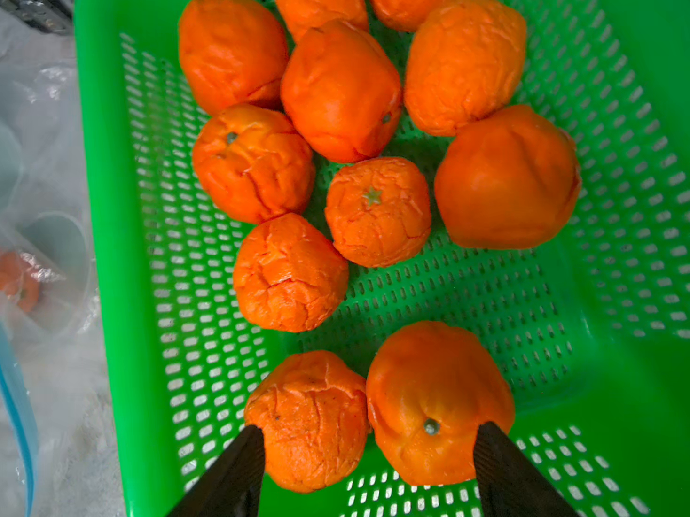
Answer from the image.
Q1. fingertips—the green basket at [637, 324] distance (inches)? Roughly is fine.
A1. It measures 6 inches.

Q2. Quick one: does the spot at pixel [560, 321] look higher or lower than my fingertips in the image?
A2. The spot at pixel [560, 321] is higher in the image.

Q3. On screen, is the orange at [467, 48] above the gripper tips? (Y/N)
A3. Y.

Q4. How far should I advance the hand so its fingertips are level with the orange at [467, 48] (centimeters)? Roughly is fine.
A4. About 12 centimeters.

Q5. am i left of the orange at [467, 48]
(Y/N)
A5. Y

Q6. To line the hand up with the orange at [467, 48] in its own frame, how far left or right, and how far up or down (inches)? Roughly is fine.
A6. It's 2 inches to the right and 4 inches up.

